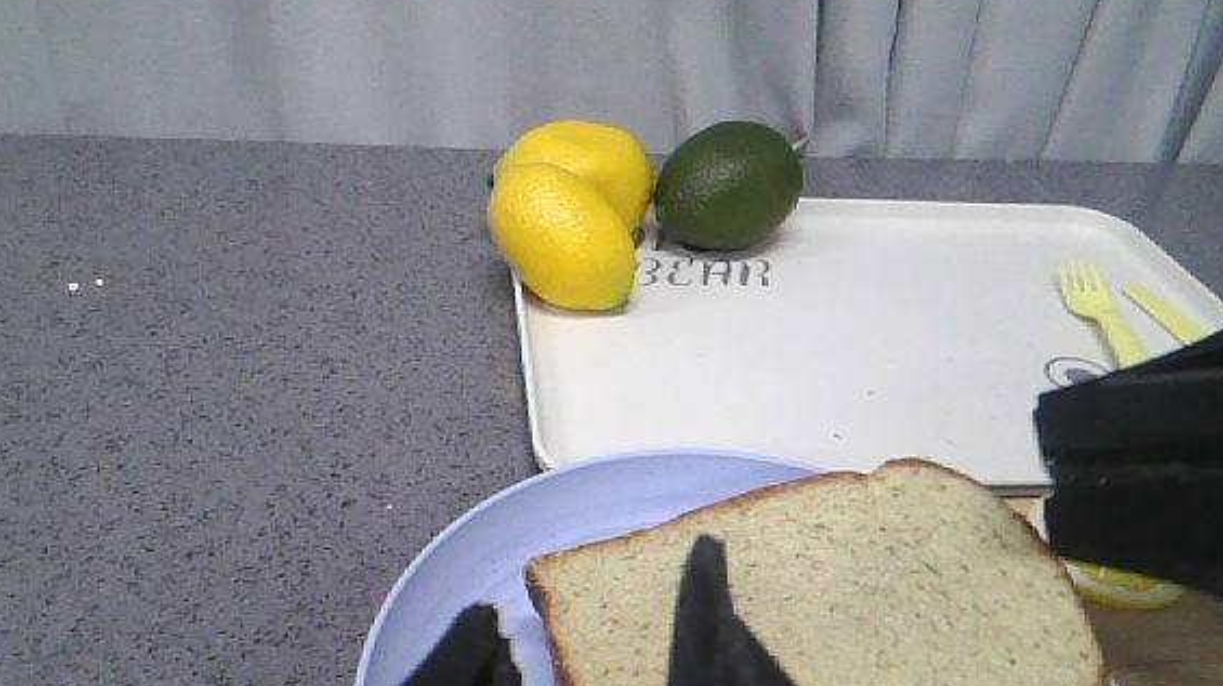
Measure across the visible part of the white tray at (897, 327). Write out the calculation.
True size ≈ 29.3 cm
Edge pixels: (521, 330), (1107, 350)
Apparent size = sqrt((1107 - 521)^2 + (350 - 330)^2) = 586 px
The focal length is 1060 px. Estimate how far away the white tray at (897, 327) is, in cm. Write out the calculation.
Distance = focal length * true size / apparent size = 1060 * 29.3 / 586 = 53.0 cm
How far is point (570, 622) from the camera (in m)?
0.305
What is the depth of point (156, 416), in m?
0.431
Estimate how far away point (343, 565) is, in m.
0.372
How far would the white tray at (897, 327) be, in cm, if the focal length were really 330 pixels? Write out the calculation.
Distance = focal length * true size / apparent size = 330 * 29.3 / 586 = 16.5 cm
